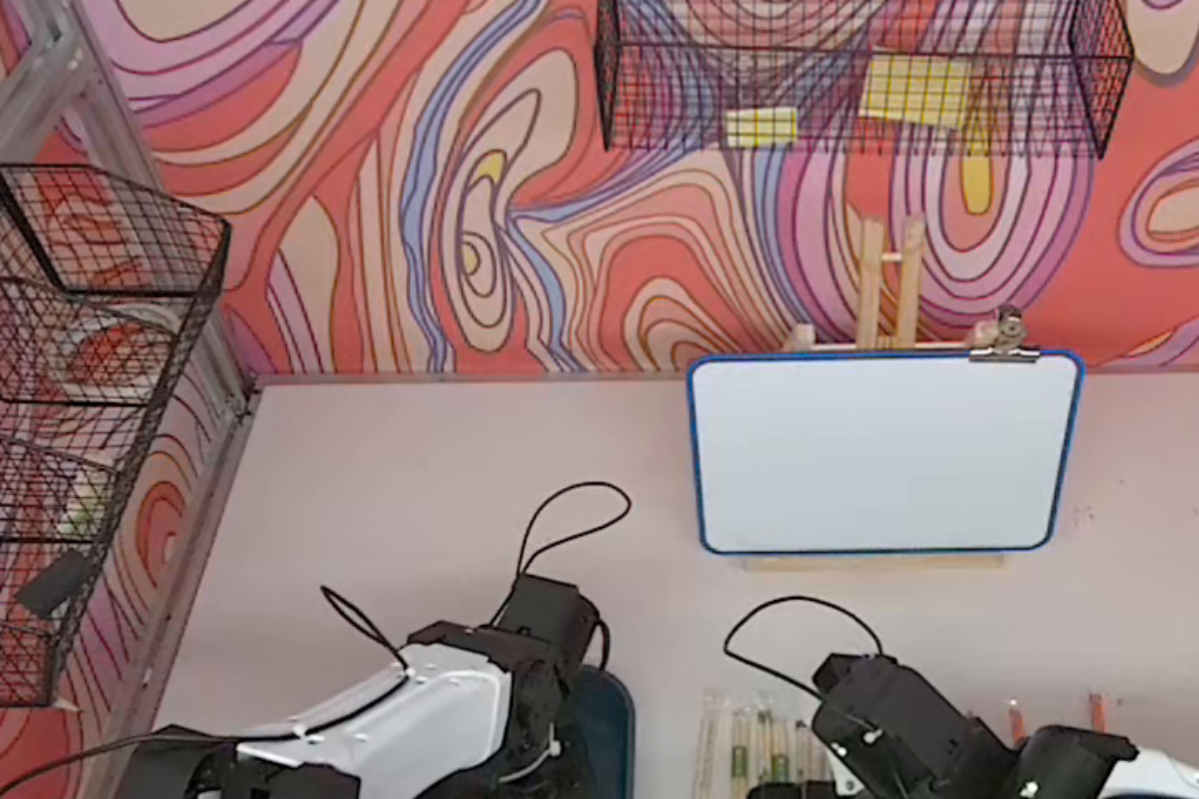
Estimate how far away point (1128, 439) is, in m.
1.203
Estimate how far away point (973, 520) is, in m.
1.018
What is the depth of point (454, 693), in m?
0.637
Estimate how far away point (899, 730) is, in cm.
62.4
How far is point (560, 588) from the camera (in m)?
0.798
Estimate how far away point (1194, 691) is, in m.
1.017
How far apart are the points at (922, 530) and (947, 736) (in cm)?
39.9
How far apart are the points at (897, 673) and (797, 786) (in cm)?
13.0
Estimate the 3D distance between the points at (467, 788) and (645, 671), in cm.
21.4
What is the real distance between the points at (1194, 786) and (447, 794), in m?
0.505
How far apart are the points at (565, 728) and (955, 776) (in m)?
0.338
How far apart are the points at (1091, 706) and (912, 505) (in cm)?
21.7
